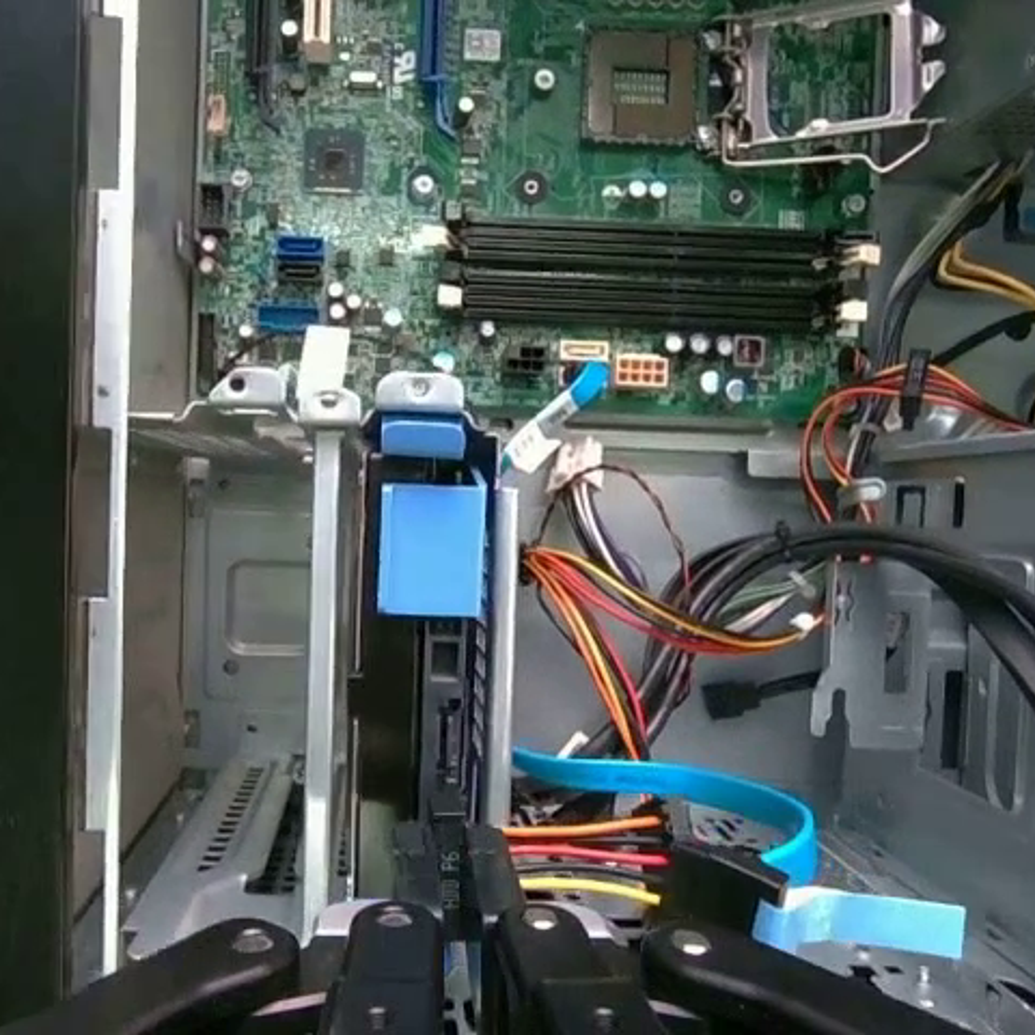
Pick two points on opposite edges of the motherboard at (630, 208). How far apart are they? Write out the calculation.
Real size ≈ 24.3 cm
Endpoints: (200, 199), (866, 213)
Size in pixels = √((866 - 200)² + (213 - 199)²) = 666 px
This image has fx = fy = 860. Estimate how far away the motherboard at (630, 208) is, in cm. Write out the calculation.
Depth = focal length × real size / size in pixels = 860 × 24.3 / 666 = 31.4 cm
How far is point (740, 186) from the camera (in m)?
0.311
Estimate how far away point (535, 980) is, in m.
0.095
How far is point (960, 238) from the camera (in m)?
0.293
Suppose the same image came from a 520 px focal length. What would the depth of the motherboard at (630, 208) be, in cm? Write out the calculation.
Depth = focal length × real size / size in pixels = 520 × 24.3 / 666 = 19.0 cm
